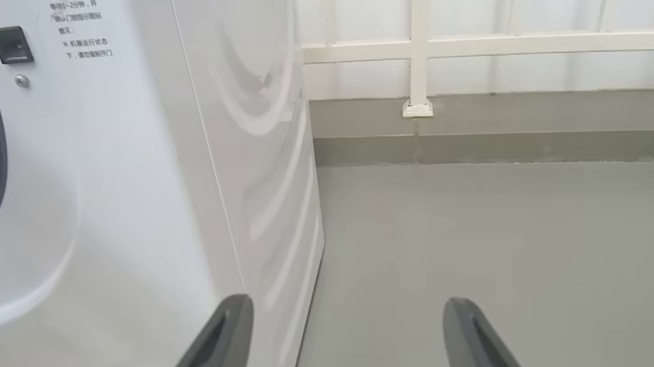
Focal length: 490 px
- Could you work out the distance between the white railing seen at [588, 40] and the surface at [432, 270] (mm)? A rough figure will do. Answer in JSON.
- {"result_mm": 552}
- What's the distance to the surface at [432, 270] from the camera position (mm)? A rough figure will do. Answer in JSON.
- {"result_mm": 714}
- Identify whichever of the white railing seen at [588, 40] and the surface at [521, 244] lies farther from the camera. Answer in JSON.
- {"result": "white railing seen at [588, 40]"}
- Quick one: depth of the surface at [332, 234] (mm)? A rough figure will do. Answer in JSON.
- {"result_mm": 826}
